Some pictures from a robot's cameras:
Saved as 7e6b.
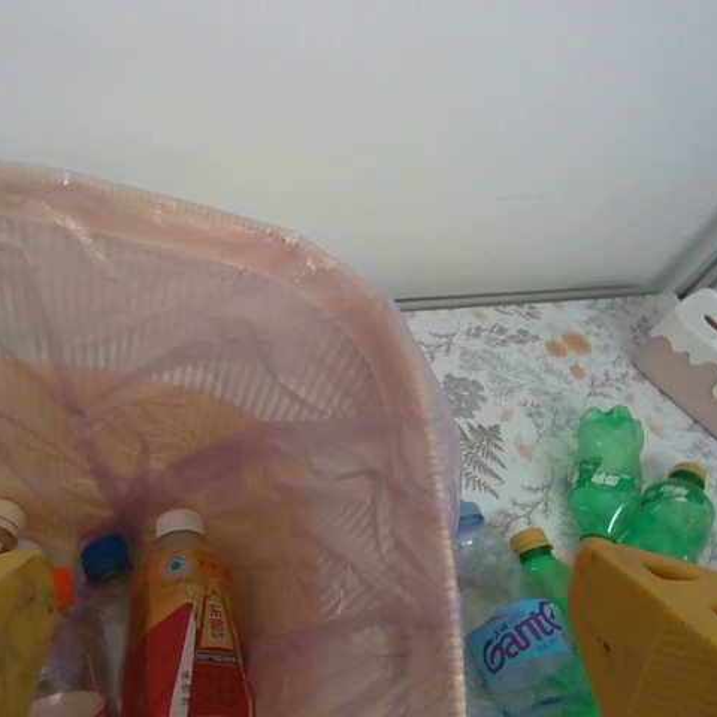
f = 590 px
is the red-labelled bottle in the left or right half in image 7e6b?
Left
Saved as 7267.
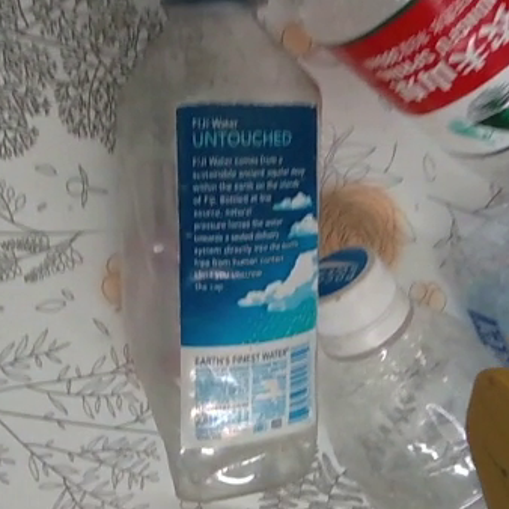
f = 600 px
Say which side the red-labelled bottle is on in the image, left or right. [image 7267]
Right
